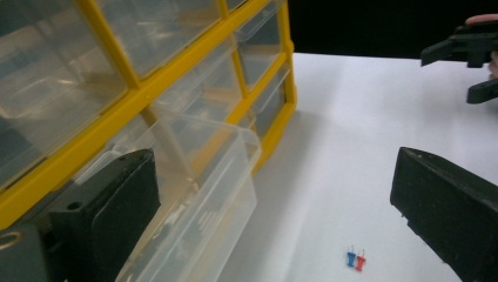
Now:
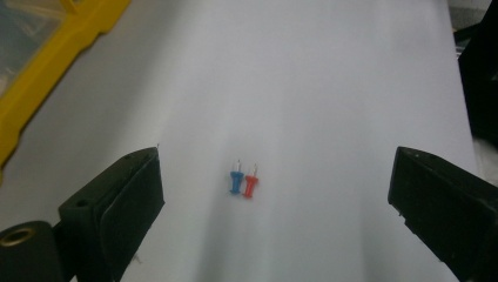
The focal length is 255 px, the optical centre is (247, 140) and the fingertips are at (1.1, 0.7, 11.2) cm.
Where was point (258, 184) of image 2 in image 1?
[365, 262]
